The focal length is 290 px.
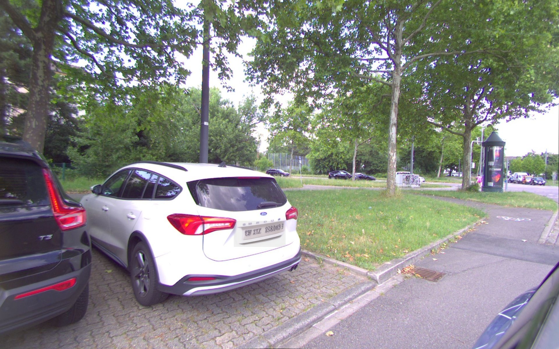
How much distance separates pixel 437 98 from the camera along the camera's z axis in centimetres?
1906

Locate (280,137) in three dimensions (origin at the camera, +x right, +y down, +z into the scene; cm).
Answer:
(65, -467, 4165)

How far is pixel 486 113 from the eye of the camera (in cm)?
2049

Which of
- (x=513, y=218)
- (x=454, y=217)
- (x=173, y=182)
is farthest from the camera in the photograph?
(x=513, y=218)

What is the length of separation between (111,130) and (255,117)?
13262 mm

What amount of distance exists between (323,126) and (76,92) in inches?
1123

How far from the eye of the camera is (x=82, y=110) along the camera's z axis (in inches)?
533

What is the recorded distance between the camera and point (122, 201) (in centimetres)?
377

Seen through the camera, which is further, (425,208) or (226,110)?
(226,110)

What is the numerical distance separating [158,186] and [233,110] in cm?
2659

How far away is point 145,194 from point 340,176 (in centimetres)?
3570

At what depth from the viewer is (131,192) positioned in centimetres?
374

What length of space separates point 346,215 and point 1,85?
2159 centimetres

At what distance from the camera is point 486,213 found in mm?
9340

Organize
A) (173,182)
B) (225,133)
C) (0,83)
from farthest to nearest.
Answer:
(225,133) > (0,83) > (173,182)

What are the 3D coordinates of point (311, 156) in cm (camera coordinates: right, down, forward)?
(807, -316, 6469)

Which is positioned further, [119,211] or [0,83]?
[0,83]

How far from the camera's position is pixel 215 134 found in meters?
26.3

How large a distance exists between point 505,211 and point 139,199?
12.6 m

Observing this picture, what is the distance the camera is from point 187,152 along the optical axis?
79.6 ft

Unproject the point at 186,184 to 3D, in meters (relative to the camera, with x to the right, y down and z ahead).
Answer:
(-0.91, 0.13, 2.94)

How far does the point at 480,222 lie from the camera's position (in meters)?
8.47

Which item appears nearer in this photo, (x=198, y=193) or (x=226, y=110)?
(x=198, y=193)
